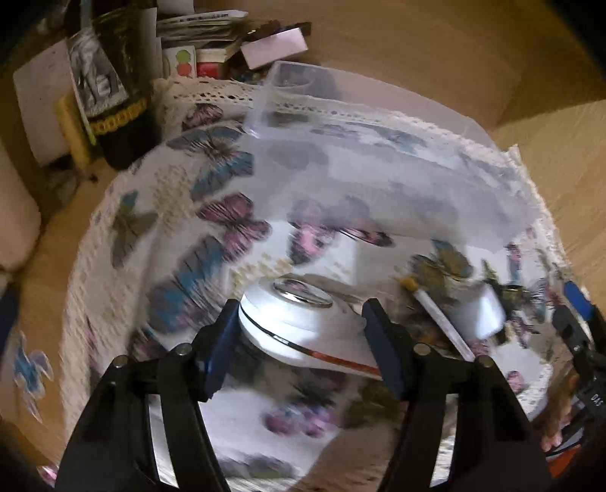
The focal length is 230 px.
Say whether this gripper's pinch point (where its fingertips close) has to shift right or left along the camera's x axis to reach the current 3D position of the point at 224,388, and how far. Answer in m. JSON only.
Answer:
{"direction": "left", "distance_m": 0.042}

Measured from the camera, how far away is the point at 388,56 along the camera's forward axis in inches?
9.93

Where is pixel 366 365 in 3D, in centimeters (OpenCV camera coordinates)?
(3.0, 5.7, 9.7)

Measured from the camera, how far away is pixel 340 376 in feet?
0.39

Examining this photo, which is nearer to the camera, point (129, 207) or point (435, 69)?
point (129, 207)

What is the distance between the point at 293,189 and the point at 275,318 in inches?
2.99

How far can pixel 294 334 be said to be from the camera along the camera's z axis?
0.10m

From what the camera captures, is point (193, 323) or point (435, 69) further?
point (435, 69)

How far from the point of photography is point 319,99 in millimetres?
234

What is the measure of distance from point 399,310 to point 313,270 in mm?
65

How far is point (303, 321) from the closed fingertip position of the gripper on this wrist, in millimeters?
32

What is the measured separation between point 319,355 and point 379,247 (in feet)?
0.33

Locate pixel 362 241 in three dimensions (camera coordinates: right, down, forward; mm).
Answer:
(44, -2, 168)

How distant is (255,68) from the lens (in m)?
0.21

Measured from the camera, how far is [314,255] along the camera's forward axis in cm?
15.5

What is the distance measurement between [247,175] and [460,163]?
0.895ft

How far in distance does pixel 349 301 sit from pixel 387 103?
9.55 inches

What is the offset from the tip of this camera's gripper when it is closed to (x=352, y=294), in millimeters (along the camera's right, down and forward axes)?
(31, -3, 14)

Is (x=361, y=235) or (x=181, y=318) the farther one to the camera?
(x=361, y=235)

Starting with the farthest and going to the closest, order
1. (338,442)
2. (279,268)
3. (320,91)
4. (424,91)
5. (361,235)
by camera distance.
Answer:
1. (424,91)
2. (320,91)
3. (361,235)
4. (279,268)
5. (338,442)

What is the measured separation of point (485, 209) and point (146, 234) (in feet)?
0.84

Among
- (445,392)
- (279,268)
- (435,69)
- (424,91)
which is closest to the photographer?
(445,392)

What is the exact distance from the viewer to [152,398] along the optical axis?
8.6 centimetres

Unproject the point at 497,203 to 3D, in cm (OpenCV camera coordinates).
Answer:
(15.0, -3.2, 13.2)

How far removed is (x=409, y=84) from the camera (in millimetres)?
292

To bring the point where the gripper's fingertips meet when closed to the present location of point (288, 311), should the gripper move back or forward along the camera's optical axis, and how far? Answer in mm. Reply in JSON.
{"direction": "back", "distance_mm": 31}

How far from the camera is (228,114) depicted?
21.4 cm
